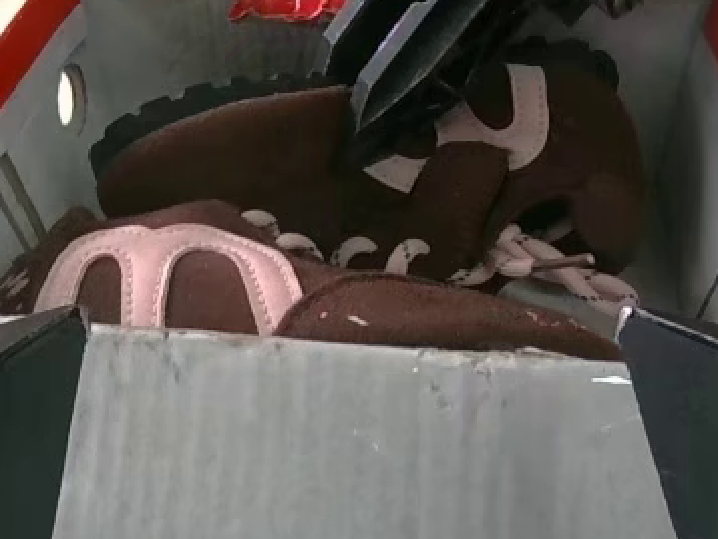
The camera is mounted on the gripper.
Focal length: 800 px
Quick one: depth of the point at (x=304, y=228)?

roughly 20.6 centimeters

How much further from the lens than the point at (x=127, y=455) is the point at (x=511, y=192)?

roughly 8.5 centimeters

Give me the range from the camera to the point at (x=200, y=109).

roughly 21.2 centimeters

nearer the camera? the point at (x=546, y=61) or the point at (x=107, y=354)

the point at (x=107, y=354)

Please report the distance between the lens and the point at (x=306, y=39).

roughly 23.8 centimeters

